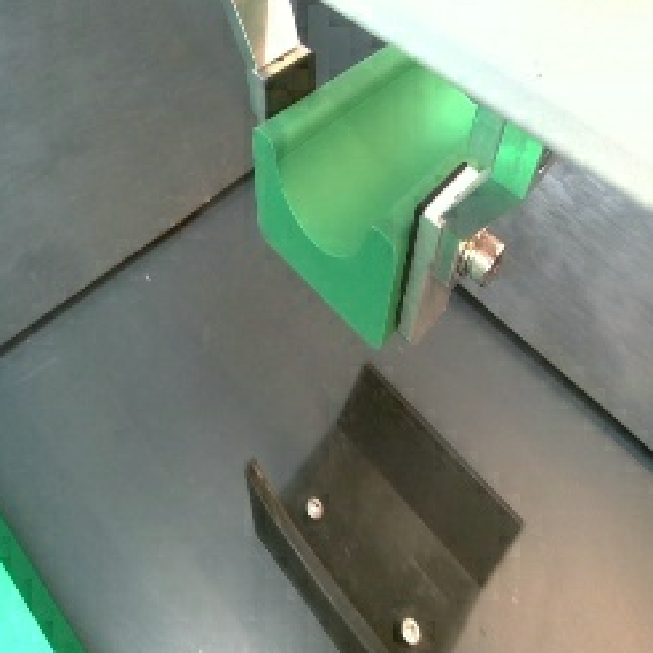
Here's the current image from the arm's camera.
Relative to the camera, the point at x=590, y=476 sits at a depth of 295 millimeters.
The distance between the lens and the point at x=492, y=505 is 245 millimeters.
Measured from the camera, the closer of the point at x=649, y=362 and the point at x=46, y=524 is the point at x=46, y=524.
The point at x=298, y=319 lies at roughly 343 millimeters from the camera.
